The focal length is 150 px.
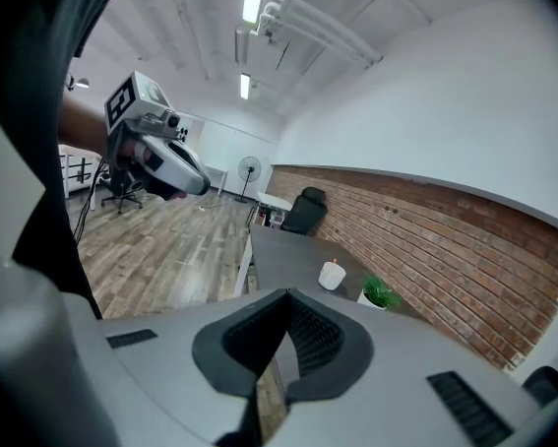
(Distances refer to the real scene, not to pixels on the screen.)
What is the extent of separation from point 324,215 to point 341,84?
1.91 meters

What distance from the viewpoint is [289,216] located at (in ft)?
6.23

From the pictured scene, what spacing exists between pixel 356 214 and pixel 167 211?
275.9cm

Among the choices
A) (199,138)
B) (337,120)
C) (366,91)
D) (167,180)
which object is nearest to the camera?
(167,180)

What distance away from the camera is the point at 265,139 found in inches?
165.65

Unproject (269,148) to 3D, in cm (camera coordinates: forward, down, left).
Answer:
(431.5, -233.3, 33.1)

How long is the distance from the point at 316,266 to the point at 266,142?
4471 mm

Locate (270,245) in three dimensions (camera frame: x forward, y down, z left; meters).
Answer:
(0.804, 0.120, 0.049)

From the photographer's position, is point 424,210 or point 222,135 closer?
point 424,210

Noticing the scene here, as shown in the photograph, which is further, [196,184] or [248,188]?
[248,188]

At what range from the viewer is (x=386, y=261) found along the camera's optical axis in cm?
81.0

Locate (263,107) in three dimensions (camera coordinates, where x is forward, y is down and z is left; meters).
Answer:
(3.843, -3.518, 0.538)

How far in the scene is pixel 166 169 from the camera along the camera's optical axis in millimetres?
149

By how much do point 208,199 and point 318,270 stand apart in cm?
356.5

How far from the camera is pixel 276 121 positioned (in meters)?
4.05

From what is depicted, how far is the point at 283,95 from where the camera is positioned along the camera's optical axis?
2.89 meters

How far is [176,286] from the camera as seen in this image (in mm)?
1122

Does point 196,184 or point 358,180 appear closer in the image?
point 196,184

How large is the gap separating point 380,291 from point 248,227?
2612 millimetres

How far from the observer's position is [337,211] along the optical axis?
4.556 ft

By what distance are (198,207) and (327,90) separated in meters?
3.27

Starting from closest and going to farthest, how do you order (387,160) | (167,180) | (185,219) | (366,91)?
(167,180)
(387,160)
(366,91)
(185,219)

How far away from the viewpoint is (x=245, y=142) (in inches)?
163.28
